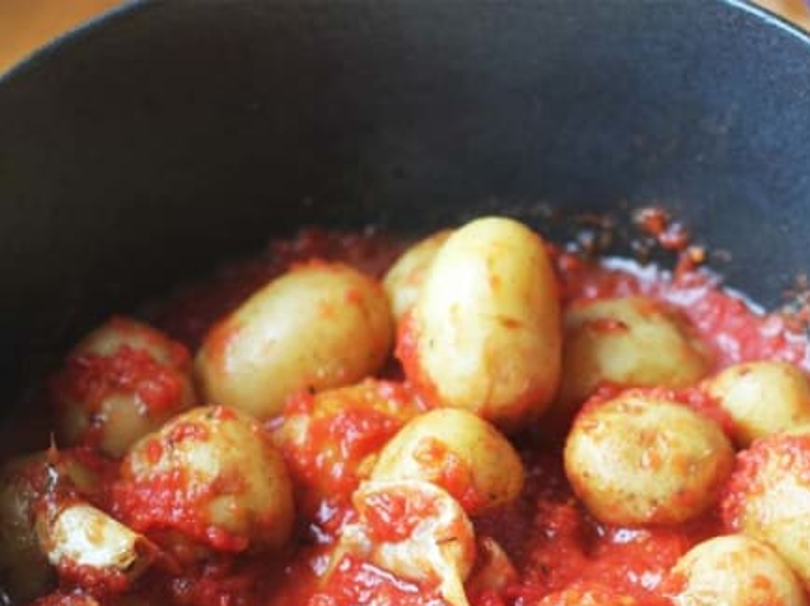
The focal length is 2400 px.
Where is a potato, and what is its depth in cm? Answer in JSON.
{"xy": [488, 325], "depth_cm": 60.0}
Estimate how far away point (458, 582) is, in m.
0.574
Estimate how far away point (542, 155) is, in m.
0.683
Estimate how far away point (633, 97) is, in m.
0.663
